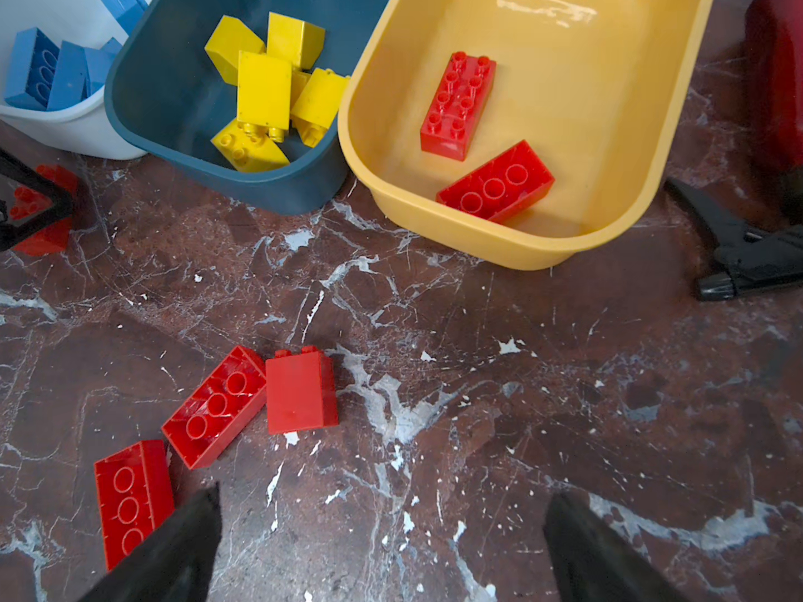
Q: To reach the yellow lego at (231, 39) from the image centre, should the gripper move away from or towards the image's right edge?
A: away from
Q: After a horizontal flip of the picture, would the red lego at (449, 125) sit further to the right or left than the yellow lego at (231, 39)?
A: left
Q: If this picture were projected onto a screen, which side would the yellow tub at (586, 28) be on for the audience in front: left or right?
A: right
Q: Spin the picture half a turn in its own plane. Which side of the red lego at (449, 125) is the yellow brick at (253, 155) on then, right or left?
A: right
